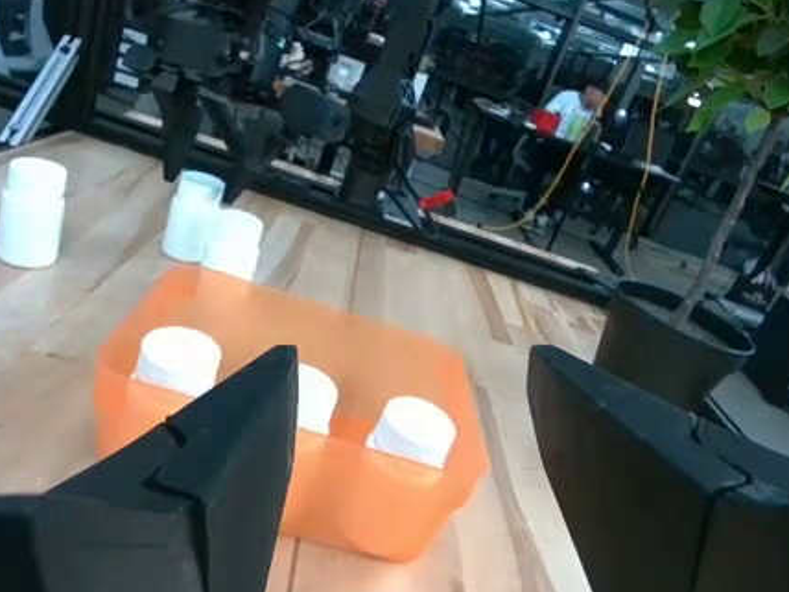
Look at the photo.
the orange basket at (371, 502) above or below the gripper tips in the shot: Below.
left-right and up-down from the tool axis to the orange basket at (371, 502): Left: 11mm, down: 139mm.
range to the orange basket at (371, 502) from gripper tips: 189mm.
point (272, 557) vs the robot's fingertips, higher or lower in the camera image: Lower.
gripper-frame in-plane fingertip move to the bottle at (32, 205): Left: 240mm, down: 40mm.
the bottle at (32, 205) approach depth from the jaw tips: 299mm.
